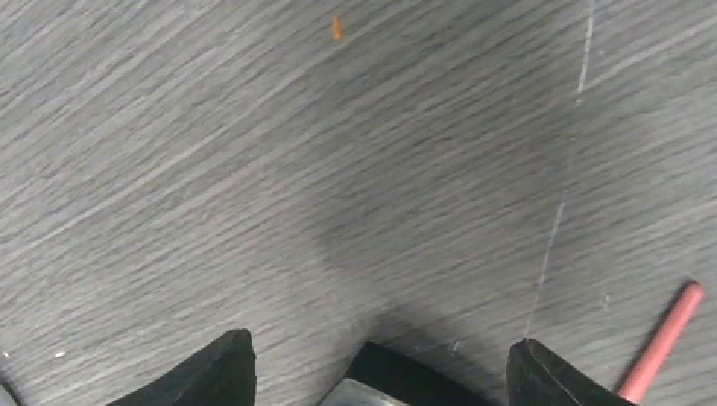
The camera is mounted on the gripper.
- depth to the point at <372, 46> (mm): 149
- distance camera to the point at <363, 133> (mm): 156
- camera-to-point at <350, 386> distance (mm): 154
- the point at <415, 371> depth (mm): 163
